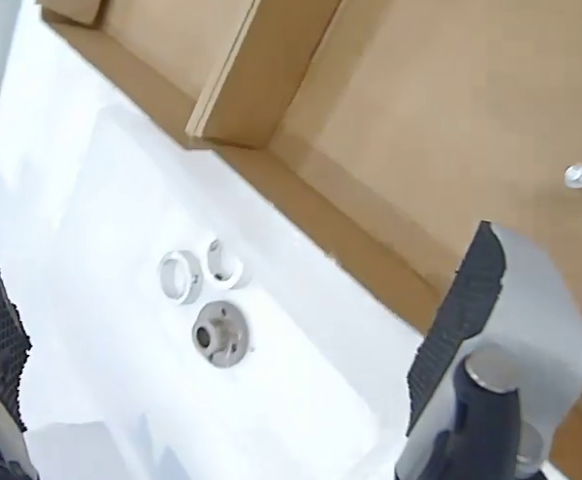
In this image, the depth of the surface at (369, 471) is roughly 12.4 inches.
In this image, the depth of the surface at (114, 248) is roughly 19.6 inches.
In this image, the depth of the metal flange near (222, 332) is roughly 14.6 inches.
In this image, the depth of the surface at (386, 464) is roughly 12.0 inches.
